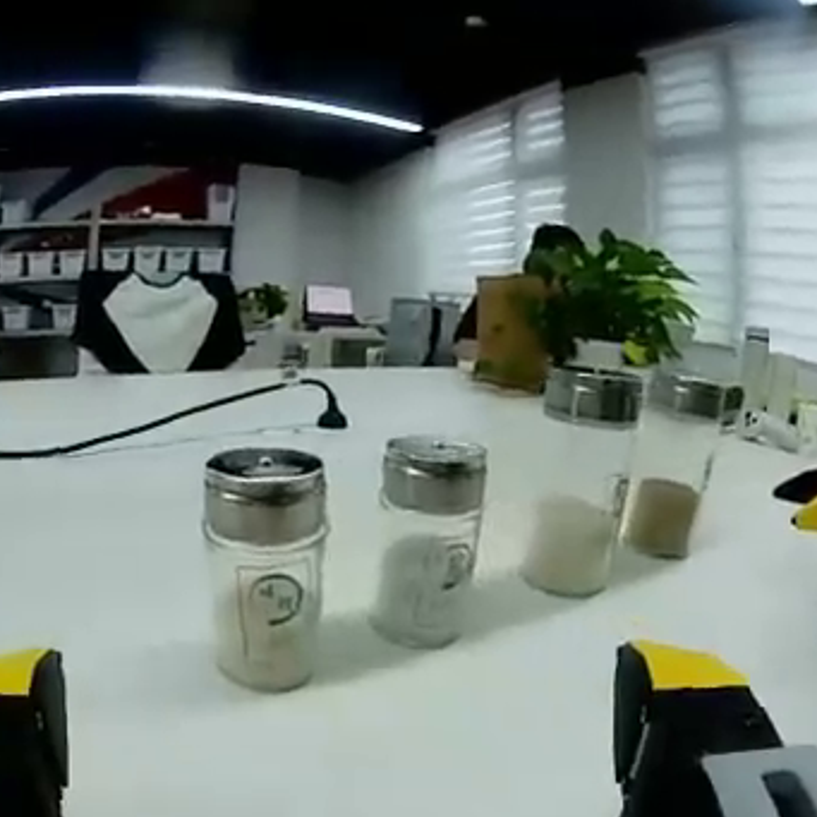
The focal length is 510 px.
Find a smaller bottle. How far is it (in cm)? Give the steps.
Position in the image: (432, 475)
Opposite edges: (386, 538), (474, 546)
Size in the image = √((474 - 386)² + (546 - 538)²) = 88 px
True size ≈ 3.7 cm
Depth = focal length × true size / size in the image = 510 × 3.7 / 88 = 21.4 cm
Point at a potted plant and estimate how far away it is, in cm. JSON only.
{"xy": [612, 293], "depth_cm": 84.4}
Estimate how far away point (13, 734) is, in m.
0.061
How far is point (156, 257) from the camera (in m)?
4.426
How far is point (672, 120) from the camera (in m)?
1.913
